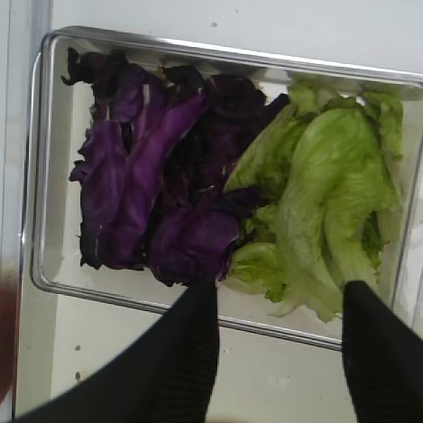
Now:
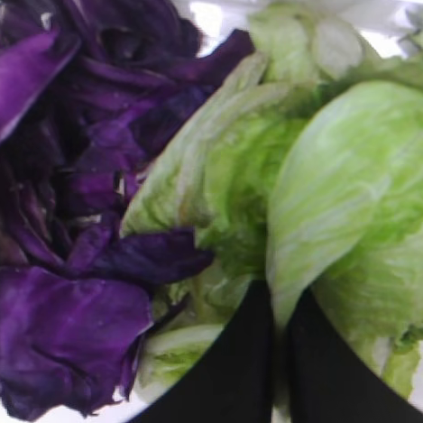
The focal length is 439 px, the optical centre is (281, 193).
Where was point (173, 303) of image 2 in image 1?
[247, 233]
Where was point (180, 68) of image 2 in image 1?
[255, 111]
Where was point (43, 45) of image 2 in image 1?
[198, 101]
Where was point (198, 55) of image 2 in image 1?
[264, 105]
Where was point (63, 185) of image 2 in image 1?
[196, 168]
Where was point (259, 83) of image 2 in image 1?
[292, 116]
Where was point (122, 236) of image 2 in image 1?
[224, 192]
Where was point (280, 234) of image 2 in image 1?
[300, 177]
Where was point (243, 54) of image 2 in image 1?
[285, 104]
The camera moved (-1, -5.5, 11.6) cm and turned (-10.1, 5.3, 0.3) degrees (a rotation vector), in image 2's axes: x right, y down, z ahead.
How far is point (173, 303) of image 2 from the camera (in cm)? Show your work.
Match in image 1: (247, 233)
Lens distortion: small
With the camera's turn undone = (247, 233) rotated by (10.1, -5.3, -0.3) degrees = (206, 156)
Shift in y = 156 - 303 = -147 px
Pixels from centre = 156 - 193 = -37 px
Depth = (focal length * move down - pixels from centre * move ahead) / shift = (439 * (-5.5) - (-37) * 11.6) / (-147) = (-2414.5 - (-429.2)) / (-147) = -1985.3 / (-147) = 13.5 cm
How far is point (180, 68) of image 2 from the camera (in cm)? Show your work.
Match in image 1: (255, 111)
Lens distortion: small
With the camera's turn undone = (255, 111) rotated by (10.1, -5.3, -0.3) degrees = (211, 26)
Shift in y = 26 - 68 = -42 px
Pixels from centre = 26 - 193 = -167 px
Depth = (focal length * move down - pixels from centre * move ahead) / shift = (439 * (-5.5) - (-167) * 11.6) / (-42) = (-2414.5 - (-1937.2)) / (-42) = -477.3 / (-42) = 11.4 cm
